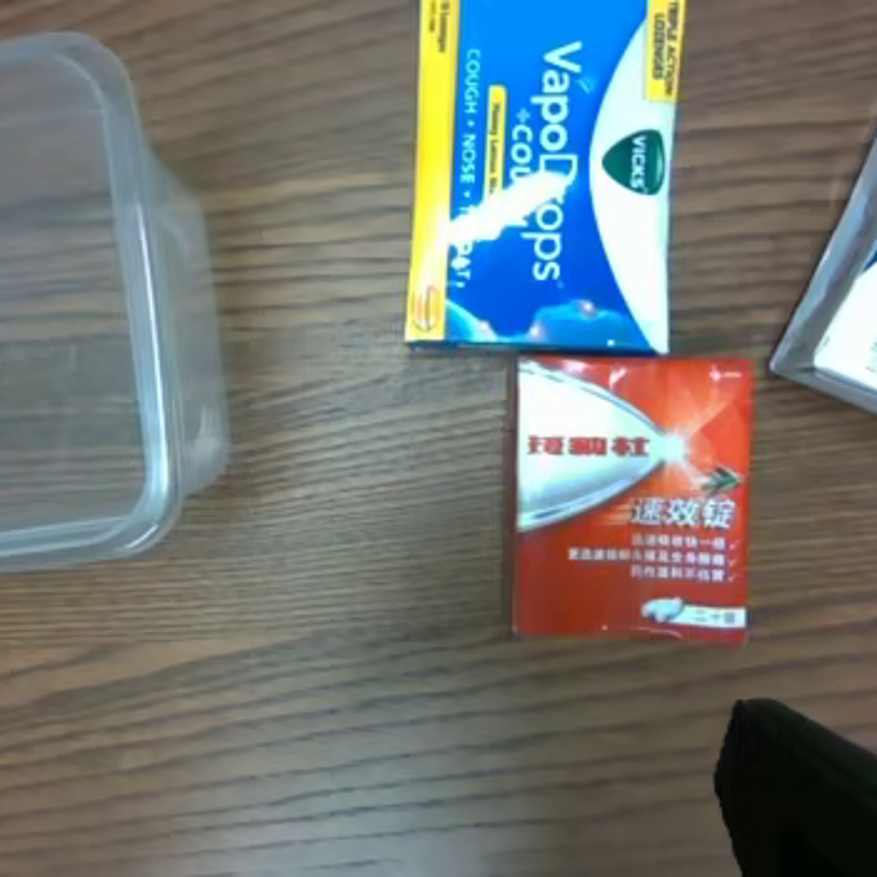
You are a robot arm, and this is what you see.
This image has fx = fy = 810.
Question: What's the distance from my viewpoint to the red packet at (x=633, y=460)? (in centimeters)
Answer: Around 24.8cm.

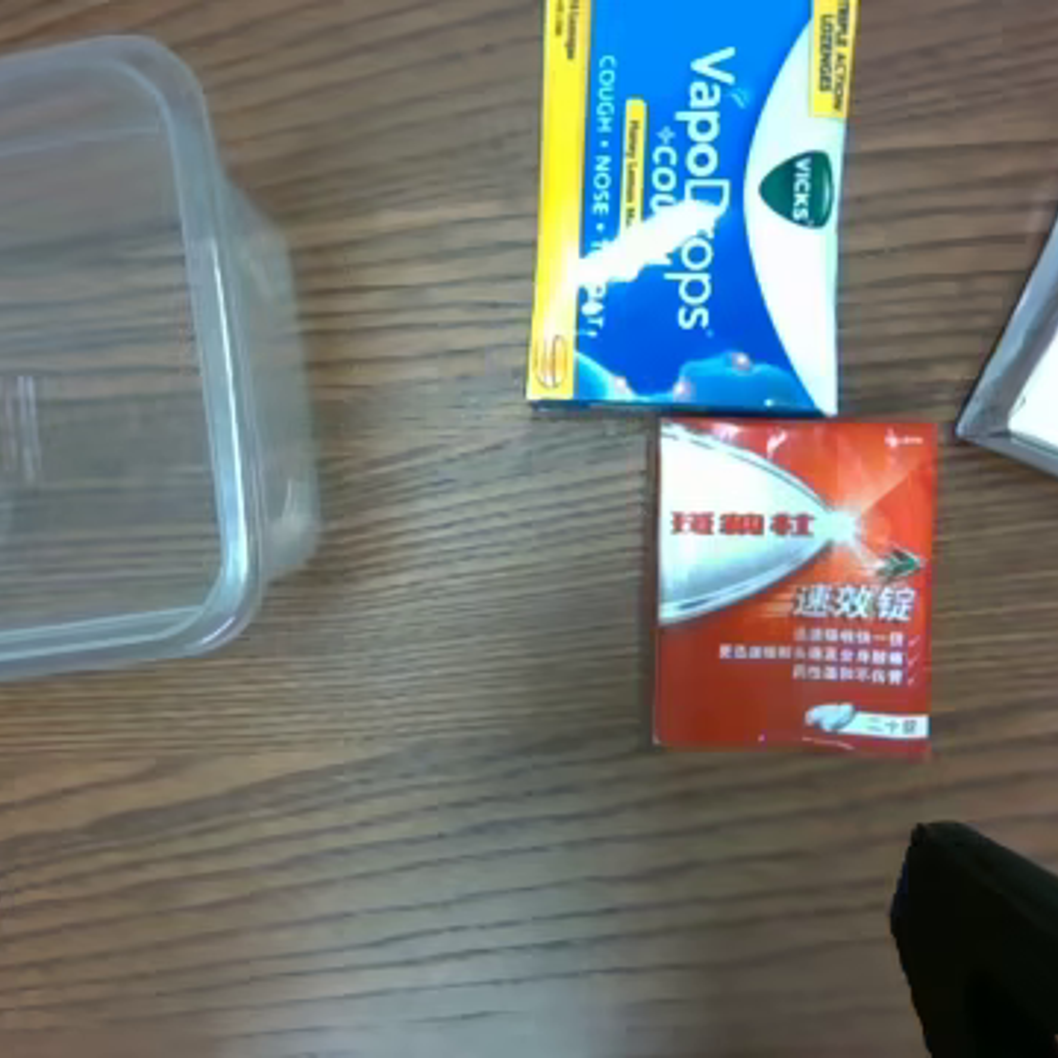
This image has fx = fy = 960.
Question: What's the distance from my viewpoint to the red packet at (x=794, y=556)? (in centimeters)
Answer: Around 24.7cm.

